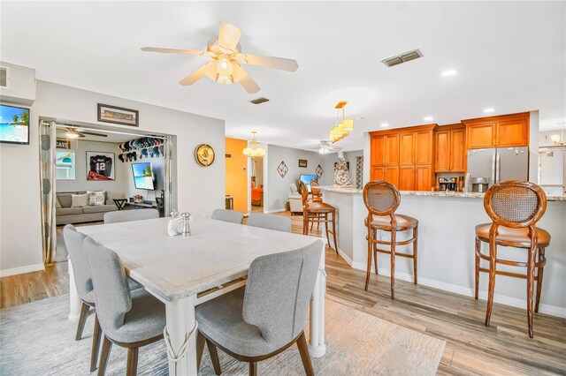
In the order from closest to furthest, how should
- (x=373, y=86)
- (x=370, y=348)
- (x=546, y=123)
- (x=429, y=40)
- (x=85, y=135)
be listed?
(x=370, y=348) < (x=429, y=40) < (x=373, y=86) < (x=546, y=123) < (x=85, y=135)

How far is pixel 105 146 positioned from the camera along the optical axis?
7.92 meters

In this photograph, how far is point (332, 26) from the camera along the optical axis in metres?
2.04

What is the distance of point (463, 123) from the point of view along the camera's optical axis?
516 centimetres

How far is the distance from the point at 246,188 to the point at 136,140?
3.29 metres

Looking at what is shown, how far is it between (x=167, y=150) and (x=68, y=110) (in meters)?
1.46

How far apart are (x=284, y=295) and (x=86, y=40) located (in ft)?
9.12

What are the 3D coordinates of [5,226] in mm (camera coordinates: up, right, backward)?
(-457, -3290, -2992)

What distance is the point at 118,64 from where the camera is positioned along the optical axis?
2.73 metres

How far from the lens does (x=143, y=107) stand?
409 cm

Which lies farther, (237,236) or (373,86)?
(373,86)

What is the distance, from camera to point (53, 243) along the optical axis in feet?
11.2

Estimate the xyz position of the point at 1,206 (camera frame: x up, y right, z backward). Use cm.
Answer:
(-21, -331, -296)

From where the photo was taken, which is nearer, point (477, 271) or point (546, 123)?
point (477, 271)

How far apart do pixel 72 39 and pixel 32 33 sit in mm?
288

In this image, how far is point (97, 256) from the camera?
1.10 meters

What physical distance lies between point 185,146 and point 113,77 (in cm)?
170

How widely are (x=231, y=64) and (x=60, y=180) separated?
25.4 feet

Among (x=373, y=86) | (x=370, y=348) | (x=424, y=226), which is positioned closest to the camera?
(x=370, y=348)

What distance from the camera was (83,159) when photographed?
750cm

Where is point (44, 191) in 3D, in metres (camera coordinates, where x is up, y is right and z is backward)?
(-0.05, -3.13, -3.32)

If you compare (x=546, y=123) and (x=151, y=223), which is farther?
(x=546, y=123)

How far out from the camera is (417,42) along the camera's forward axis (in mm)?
2262
